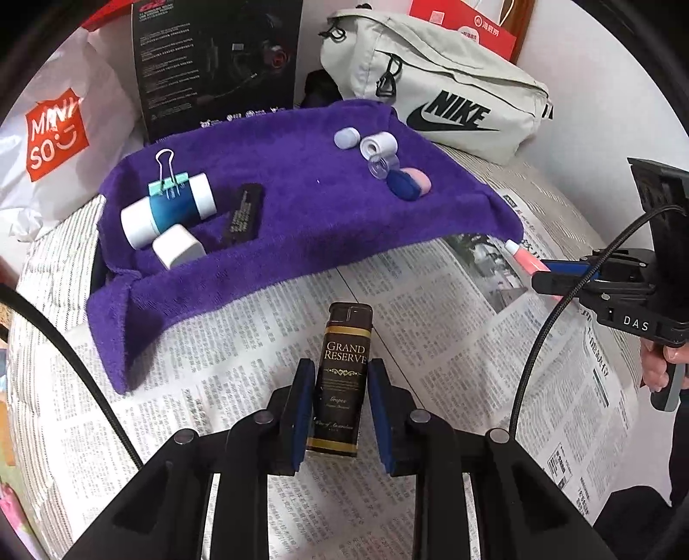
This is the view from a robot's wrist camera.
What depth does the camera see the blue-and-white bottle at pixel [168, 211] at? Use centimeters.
Close to 15.5cm.
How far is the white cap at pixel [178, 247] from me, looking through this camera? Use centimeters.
Maybe 14.2cm.
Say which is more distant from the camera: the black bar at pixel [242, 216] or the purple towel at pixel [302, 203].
The purple towel, I'd say.
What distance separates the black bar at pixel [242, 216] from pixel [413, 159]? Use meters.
Straight line: 0.203m.
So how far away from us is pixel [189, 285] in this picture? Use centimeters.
13.2cm.
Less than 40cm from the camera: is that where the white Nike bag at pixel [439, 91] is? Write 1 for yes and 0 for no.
1
